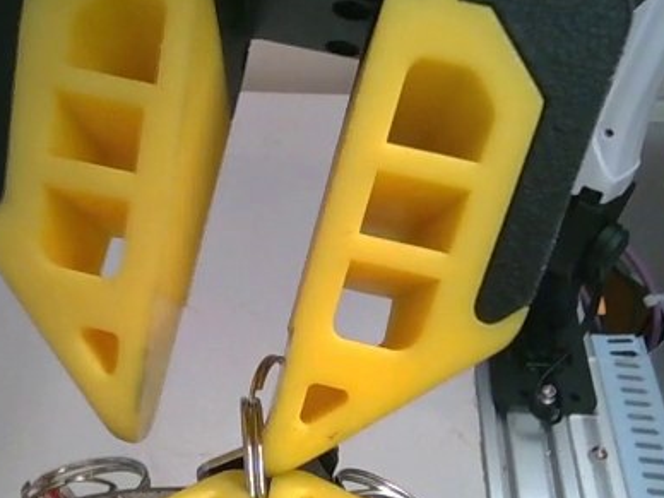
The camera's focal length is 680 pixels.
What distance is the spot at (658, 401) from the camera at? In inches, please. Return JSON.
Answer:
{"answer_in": 20.0}
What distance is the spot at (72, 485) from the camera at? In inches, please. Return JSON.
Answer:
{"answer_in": 17.5}
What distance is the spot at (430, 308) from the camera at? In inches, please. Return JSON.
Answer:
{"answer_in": 3.3}
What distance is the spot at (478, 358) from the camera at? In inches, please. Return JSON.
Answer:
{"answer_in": 3.4}
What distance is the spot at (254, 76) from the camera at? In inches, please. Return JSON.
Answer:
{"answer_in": 30.6}
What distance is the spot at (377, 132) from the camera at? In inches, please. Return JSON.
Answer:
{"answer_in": 3.0}
